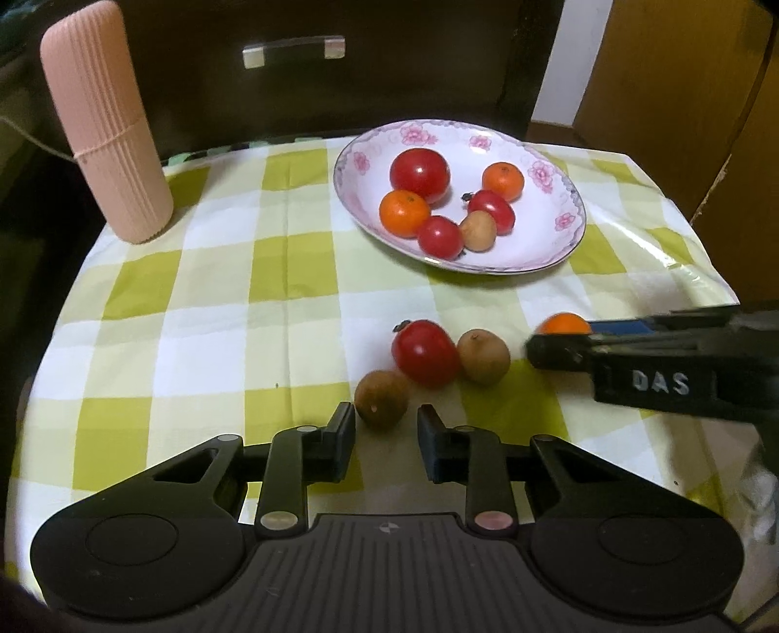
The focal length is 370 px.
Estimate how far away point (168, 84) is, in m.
0.24
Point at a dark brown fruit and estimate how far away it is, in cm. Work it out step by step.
Location: (380, 400)
Edge pixels: (362, 418), (404, 376)
Apparent span = √((404 - 362)² + (418 - 376)²) = 59 px
Actual span ≈ 2.8 cm
Depth = focal length · actual span / apparent span = 370 · 2.8 / 59 = 17.6 cm
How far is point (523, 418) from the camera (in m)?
0.18
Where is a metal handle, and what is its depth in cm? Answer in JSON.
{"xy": [291, 49], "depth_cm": 24.2}
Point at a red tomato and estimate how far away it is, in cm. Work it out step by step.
Location: (427, 352)
Edge pixels: (400, 328), (452, 381)
Apparent span = √((452 - 400)² + (381 - 328)²) = 74 px
Actual span ≈ 3.8 cm
Depth = focal length · actual span / apparent span = 370 · 3.8 / 74 = 19.0 cm
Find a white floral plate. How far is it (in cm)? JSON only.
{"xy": [560, 195], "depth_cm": 25.0}
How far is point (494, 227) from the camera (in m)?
0.22
